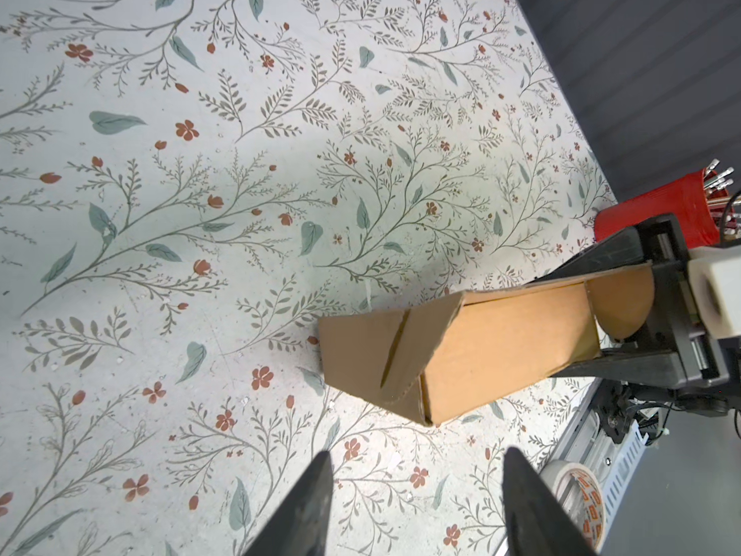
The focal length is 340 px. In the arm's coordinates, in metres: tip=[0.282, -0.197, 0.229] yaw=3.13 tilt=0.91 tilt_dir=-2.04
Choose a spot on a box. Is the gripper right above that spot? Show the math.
Box: at (455, 369)
Where the gripper would land: (280, 424)
Gap right in the image: about 0.051 m
Gap up in the image: about 0.030 m
Image right, in the arm's axes = (cos(yaw), sin(yaw)) = (cos(3.13), sin(3.13)) = (-1.000, 0.012)
Image up, in the arm's axes = (-sin(yaw), cos(yaw)) = (-0.012, -1.000)
Move = gap right * image right + gap up * image up = 0.051 * (-1.000, 0.012) + 0.030 * (-0.012, -1.000) = (-0.051, -0.029) m
Target = tip + move = (0.282, -0.197) + (-0.051, -0.029) = (0.231, -0.226) m
Distance to move = sqrt((-0.051)^2 + (-0.029)^2) = 0.059 m
Lined up (within 0.02 m)? 0.059 >= 0.02, so no
